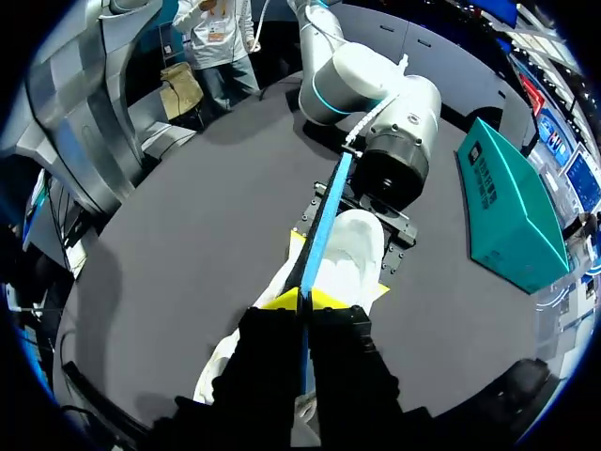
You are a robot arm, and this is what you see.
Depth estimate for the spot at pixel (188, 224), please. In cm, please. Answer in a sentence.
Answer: It's about 25.6 cm away.
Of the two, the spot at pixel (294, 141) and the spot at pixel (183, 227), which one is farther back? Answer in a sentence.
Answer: My answer is the spot at pixel (294, 141).
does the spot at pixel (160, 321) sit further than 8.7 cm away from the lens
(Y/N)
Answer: Y
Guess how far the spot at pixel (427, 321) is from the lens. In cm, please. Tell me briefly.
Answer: Approximately 20.6 cm.
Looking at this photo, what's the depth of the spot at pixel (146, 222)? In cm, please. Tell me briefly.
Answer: 24.8 cm, roughly.
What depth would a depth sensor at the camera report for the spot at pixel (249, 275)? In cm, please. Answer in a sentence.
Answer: It's roughly 22.8 cm from the lens.
